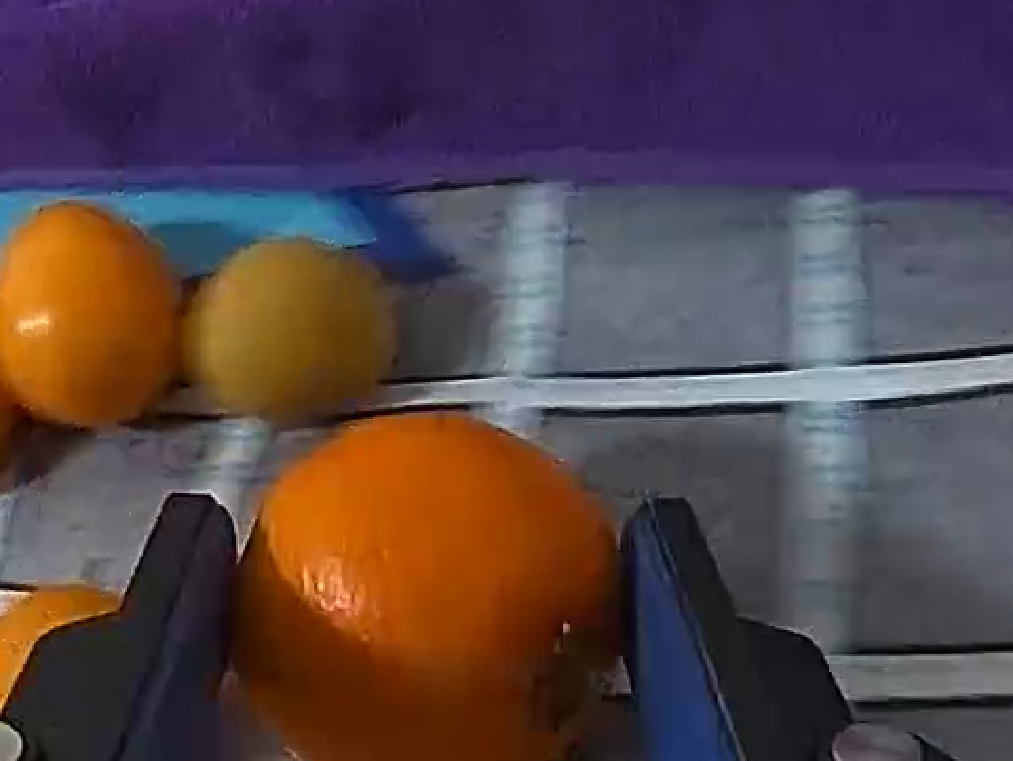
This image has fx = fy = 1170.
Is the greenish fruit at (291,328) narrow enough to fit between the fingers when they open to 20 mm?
Nope.

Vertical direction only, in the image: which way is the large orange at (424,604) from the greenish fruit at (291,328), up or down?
down

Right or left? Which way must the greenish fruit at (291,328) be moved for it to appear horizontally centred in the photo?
right

